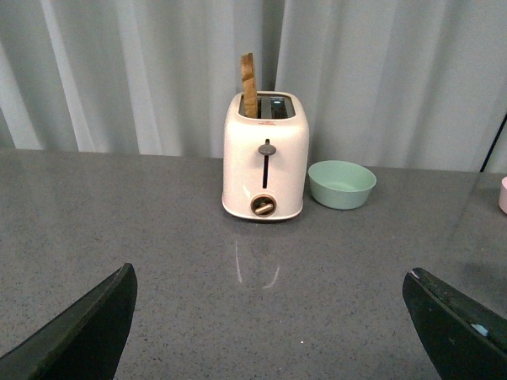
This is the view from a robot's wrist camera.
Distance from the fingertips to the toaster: 38 centimeters.
